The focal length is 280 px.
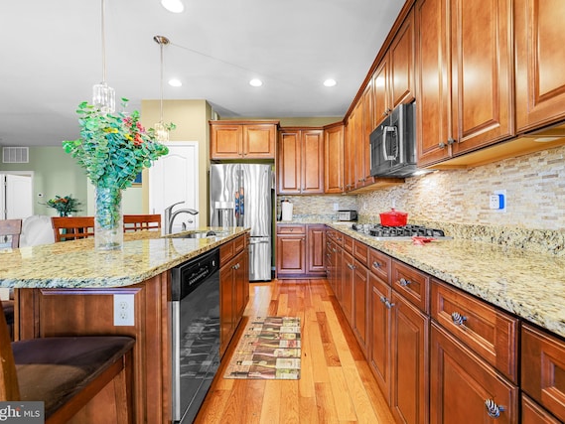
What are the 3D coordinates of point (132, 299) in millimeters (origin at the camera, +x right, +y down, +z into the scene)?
(-526, 308, 997)

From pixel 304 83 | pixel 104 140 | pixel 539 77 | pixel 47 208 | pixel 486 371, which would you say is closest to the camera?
pixel 486 371

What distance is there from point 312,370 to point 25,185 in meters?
8.86

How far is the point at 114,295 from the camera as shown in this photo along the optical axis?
99 centimetres

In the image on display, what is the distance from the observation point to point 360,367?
1862 millimetres

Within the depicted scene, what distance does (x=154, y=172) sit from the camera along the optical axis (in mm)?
4233

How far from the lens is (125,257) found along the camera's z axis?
1.14 m

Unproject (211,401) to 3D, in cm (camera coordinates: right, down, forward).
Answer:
(-40, 108, 159)

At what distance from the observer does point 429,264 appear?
3.16ft

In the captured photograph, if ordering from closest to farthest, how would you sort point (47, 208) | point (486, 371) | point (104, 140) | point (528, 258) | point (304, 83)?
point (486, 371) → point (528, 258) → point (104, 140) → point (304, 83) → point (47, 208)

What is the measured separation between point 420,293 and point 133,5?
9.52 ft

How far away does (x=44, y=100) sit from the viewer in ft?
14.1

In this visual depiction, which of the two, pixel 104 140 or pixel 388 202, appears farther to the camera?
pixel 388 202

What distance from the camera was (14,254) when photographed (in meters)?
1.21

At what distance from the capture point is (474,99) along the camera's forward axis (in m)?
1.20

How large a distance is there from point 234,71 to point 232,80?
0.75ft

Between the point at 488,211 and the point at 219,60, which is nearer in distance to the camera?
the point at 488,211

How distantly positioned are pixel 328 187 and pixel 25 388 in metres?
4.01

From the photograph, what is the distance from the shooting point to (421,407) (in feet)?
3.31

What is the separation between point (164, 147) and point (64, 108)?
177 inches

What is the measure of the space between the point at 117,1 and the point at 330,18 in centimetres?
172

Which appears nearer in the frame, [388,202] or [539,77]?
[539,77]

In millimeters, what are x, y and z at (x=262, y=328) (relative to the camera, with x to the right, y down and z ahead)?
(-174, 1055, 2517)
